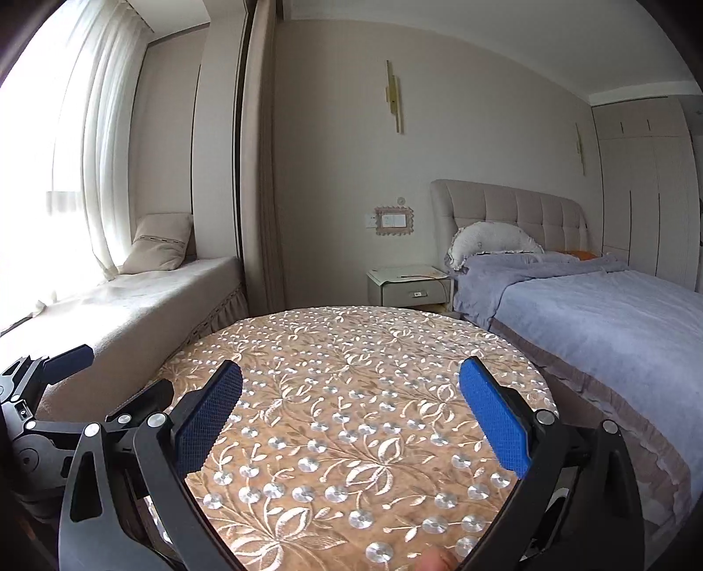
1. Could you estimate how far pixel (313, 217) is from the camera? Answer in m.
~1.72 metres
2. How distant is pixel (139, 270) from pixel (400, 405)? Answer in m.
~1.30 metres
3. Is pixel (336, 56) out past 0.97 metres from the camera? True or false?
True
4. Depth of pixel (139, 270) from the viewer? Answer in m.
~1.01 metres
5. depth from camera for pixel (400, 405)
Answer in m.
~0.38 metres
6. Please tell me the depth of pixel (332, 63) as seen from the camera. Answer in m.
~1.45 metres
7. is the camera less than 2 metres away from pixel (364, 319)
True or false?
True
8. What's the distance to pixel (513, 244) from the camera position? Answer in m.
~1.64 metres
